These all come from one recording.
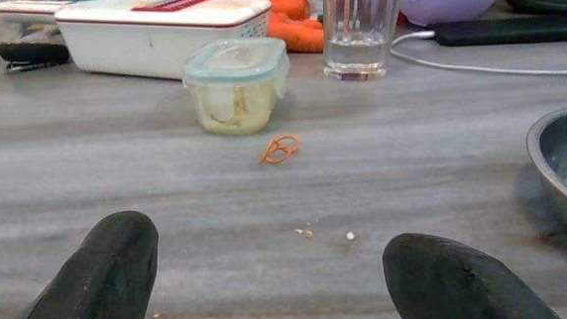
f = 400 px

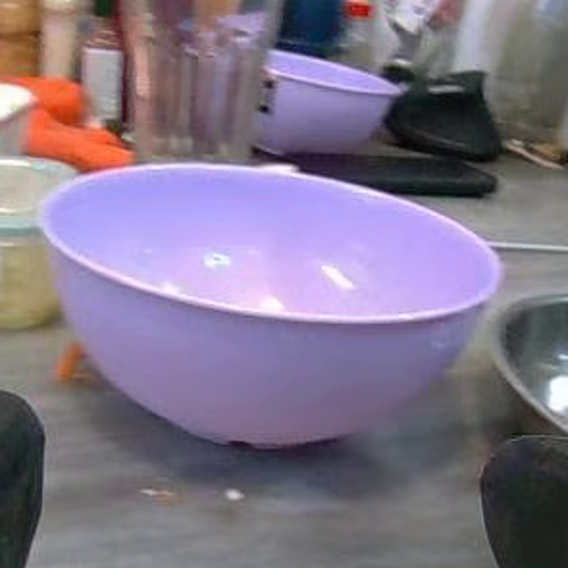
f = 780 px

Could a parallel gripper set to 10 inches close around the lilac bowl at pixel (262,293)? Yes.
